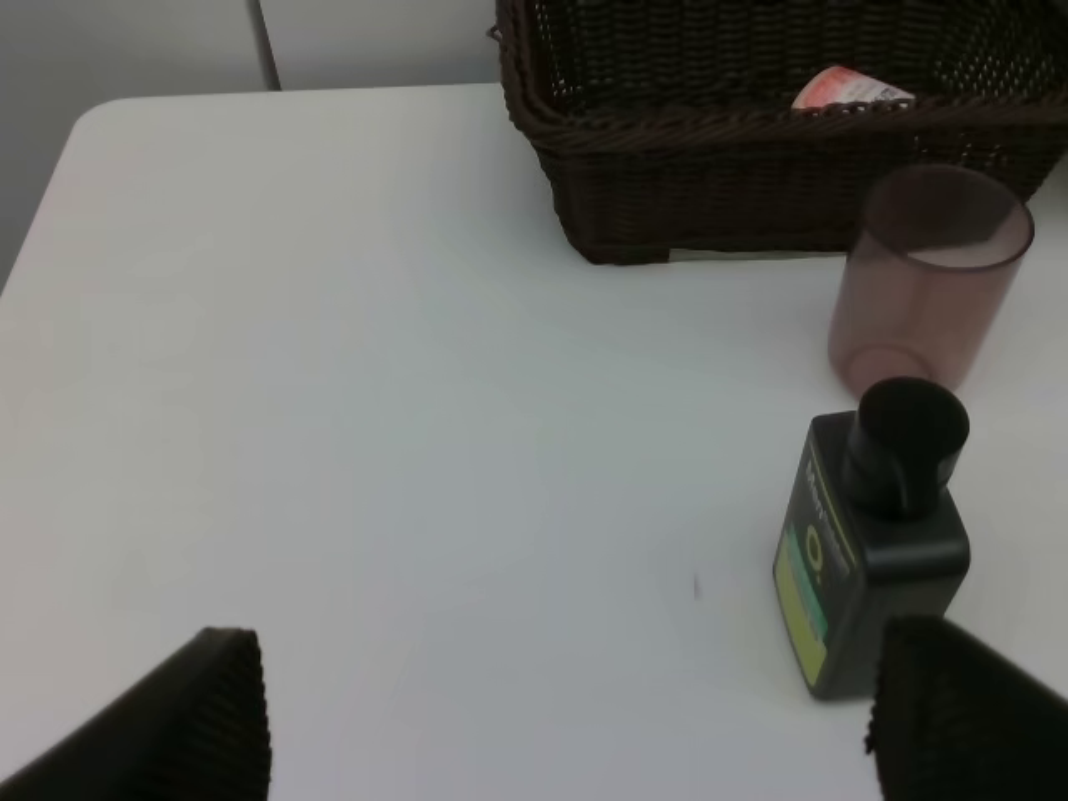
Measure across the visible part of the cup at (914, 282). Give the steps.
Real span ≈ 6.4 cm
Opposite edges: (851, 252), (992, 320)
Apparent span = √((992 − 851)² + (320 − 252)²) = 157 px
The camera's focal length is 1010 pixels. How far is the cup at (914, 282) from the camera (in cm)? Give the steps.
Distance = focal length × real span / apparent span = 1010 × 6.4 / 157 = 41.2 cm
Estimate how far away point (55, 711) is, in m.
0.39
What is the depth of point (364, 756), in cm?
37.7
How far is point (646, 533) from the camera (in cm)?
43.7
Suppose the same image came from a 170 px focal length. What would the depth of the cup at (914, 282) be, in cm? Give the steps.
Distance = focal length × real span / apparent span = 170 × 6.4 / 157 = 6.9 cm
